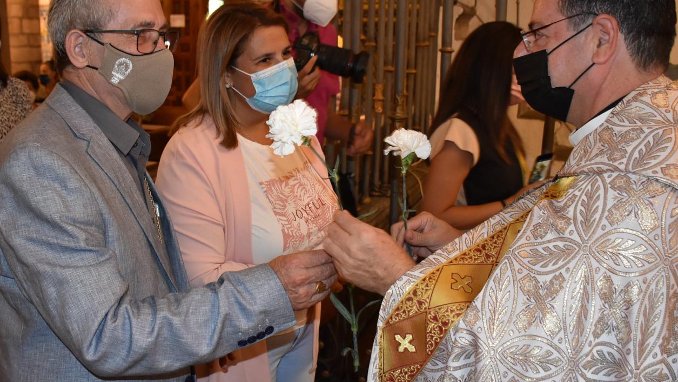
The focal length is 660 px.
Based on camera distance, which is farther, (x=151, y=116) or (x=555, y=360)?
(x=151, y=116)

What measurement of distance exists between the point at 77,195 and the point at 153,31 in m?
0.52

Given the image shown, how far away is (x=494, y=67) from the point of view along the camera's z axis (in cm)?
268

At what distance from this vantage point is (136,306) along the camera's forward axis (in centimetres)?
134

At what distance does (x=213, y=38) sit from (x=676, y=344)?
160 cm

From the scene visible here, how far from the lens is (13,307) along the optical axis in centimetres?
144

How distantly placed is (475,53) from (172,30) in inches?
53.0

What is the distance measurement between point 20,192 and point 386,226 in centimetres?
311

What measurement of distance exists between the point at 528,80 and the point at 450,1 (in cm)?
245

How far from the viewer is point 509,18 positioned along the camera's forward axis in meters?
6.10

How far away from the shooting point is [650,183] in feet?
4.18

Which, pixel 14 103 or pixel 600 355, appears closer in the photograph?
pixel 600 355

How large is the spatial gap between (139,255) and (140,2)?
620 millimetres

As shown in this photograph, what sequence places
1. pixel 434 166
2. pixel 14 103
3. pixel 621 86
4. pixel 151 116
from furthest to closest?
pixel 151 116, pixel 14 103, pixel 434 166, pixel 621 86

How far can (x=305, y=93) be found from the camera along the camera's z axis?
9.70 ft

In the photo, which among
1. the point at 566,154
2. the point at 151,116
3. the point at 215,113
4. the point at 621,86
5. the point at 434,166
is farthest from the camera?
the point at 151,116

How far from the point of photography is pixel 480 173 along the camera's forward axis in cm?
274

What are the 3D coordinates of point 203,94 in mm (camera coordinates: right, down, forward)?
(-444, -316, 2141)

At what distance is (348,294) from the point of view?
3.81 metres

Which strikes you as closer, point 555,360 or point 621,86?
point 555,360

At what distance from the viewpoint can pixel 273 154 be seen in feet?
7.15

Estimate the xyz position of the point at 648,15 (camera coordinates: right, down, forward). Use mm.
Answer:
(651, -369, 1441)

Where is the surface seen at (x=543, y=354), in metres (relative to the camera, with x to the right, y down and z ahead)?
(0.38, 0.31, 1.26)
